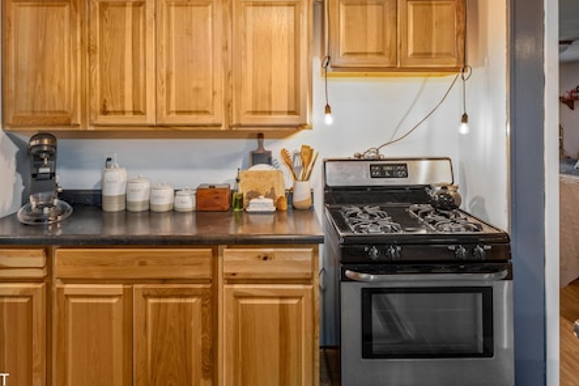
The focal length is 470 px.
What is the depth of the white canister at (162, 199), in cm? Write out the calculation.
Opposite edges: (161, 183), (161, 212)
Actual span ≈ 15.5 cm
Apparent span = 212 - 183 = 29 px
Depth = focal length · actual span / apparent span = 470 · 15.5 / 29 = 251.2 cm
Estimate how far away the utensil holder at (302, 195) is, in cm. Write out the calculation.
Opposite edges: (302, 181), (302, 210)
Actual span ≈ 16.2 cm
Apparent span = 210 - 181 = 29 px
Depth = focal length · actual span / apparent span = 470 · 16.2 / 29 = 262.6 cm
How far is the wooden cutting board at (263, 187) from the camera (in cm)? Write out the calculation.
Opposite edges: (239, 187), (285, 187)
Actual span ≈ 25.3 cm
Apparent span = 285 - 239 = 46 px
Depth = focal length · actual span / apparent span = 470 · 25.3 / 46 = 258.5 cm
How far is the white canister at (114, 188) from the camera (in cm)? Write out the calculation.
Opposite edges: (113, 157), (110, 212)
Actual span ≈ 29.8 cm
Apparent span = √((113 - 110)² + (212 - 157)²) = 55 px
Depth = focal length · actual span / apparent span = 470 · 29.8 / 55 = 254.7 cm
